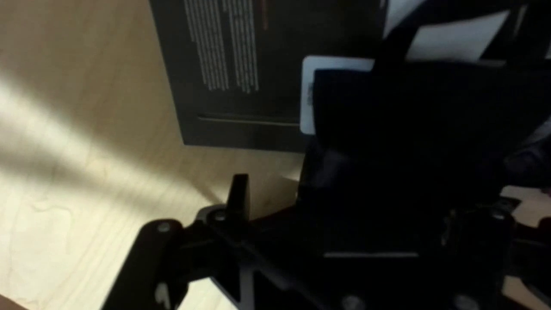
3D dist the flat black rectangular card seen at (x=277, y=86) to the point at (x=283, y=154) (cm) = 4
distant one of the point at (x=509, y=195), the point at (x=201, y=41) = point at (x=509, y=195)
measured distance the point at (x=165, y=96) to the point at (x=509, y=195) (cm) = 19
true distance the point at (x=59, y=57) to the point at (x=27, y=171) (cm) = 7
estimated depth of the flat black rectangular card seen at (x=277, y=86) (cm) = 15
the point at (x=165, y=96) distance from viewpoint (cm) = 16
